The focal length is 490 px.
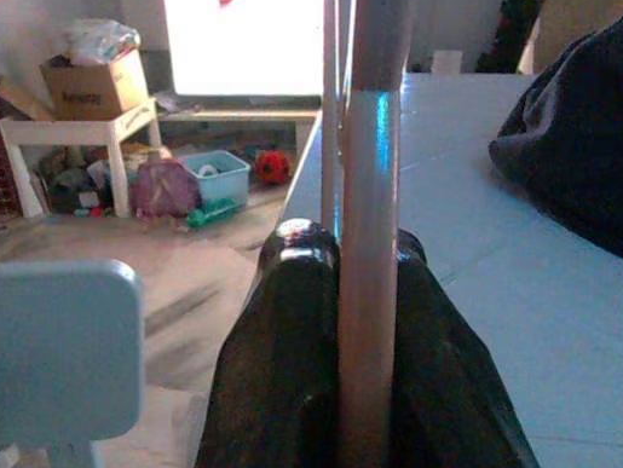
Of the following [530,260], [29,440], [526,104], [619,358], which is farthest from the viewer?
[29,440]

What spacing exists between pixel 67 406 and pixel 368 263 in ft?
1.529

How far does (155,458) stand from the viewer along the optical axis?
1.006 meters

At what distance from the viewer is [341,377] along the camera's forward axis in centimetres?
6.1

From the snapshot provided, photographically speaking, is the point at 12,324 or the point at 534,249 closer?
the point at 534,249

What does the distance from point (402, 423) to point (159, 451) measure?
1100 millimetres

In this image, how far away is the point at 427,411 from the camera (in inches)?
2.22

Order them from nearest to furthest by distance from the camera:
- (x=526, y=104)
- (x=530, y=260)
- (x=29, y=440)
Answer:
1. (x=530, y=260)
2. (x=526, y=104)
3. (x=29, y=440)

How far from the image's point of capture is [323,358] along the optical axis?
0.061m

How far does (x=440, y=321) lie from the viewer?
66 mm

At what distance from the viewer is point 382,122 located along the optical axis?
0.201 feet

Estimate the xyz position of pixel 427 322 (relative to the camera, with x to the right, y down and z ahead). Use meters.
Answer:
(0.015, 0.012, 0.065)

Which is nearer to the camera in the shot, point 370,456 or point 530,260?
point 370,456

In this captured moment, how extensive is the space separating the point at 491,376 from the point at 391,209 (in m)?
0.024

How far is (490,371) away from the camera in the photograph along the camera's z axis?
0.062 metres

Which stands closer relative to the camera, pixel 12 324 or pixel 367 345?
pixel 367 345

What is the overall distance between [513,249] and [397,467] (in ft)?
0.747

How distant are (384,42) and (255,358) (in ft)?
0.139

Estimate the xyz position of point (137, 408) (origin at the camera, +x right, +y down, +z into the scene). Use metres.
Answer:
(-0.166, 0.166, 0.470)

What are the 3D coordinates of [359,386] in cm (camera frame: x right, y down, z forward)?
(0.6, 1.9, 6.1)

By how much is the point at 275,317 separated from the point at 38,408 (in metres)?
0.461

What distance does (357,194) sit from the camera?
61 mm

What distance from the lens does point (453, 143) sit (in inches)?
16.00
